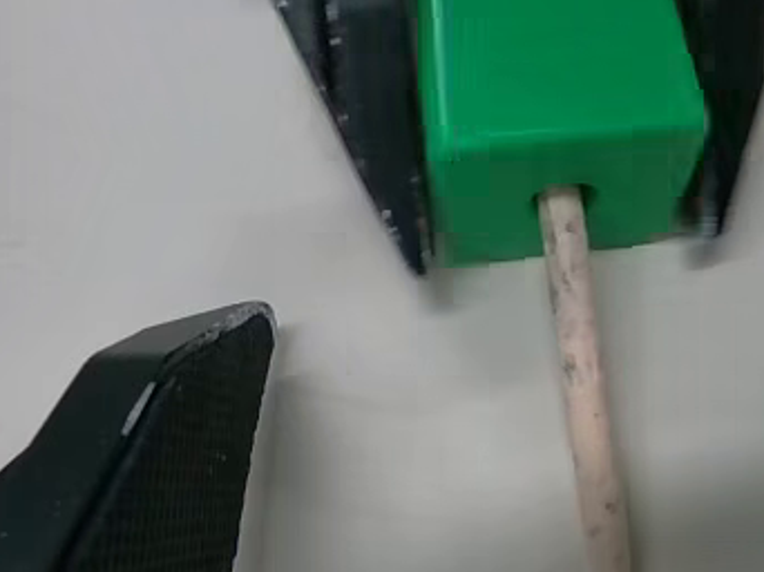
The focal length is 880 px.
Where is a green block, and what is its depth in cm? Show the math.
Location: (557, 65)
Edges: (423, 99), (692, 72)
Size in the image = sqrt((692 - 423)**2 + (99 - 72)**2) = 270 px
True size ~ 2.9 cm
Distance = focal length * true size / size in the image = 880 * 2.9 / 270 = 9.5 cm
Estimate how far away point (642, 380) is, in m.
0.106
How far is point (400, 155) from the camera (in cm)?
9.7
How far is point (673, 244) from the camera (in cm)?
11.2
